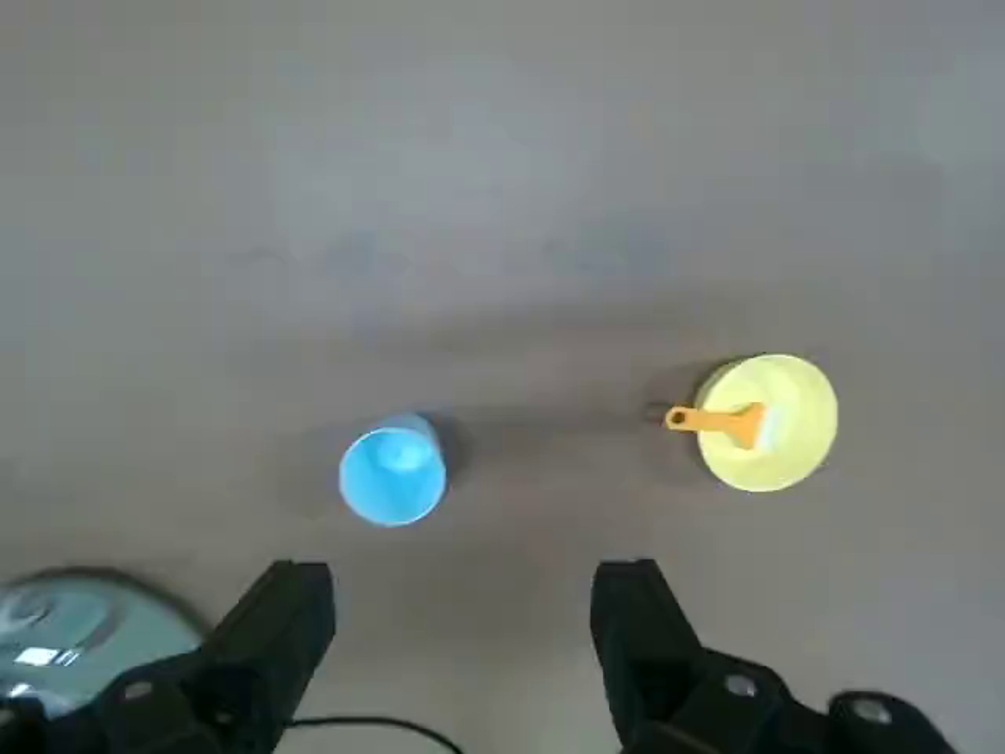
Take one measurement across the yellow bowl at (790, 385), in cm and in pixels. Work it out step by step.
Physical span ~ 11.6 cm
Edges: (767, 355), (767, 490)
Span in pixels = 490 - 355 = 135 px
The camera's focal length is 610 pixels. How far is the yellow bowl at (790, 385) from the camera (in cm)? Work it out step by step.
Distance from the camera = focal length * physical span / span in pixels = 610 * 11.6 / 135 = 52.4 cm
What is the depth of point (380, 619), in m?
0.566
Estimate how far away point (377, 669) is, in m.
0.579
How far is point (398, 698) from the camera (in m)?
0.588
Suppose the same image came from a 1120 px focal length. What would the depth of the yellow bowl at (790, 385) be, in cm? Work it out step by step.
Distance from the camera = focal length * physical span / span in pixels = 1120 * 11.6 / 135 = 96.2 cm
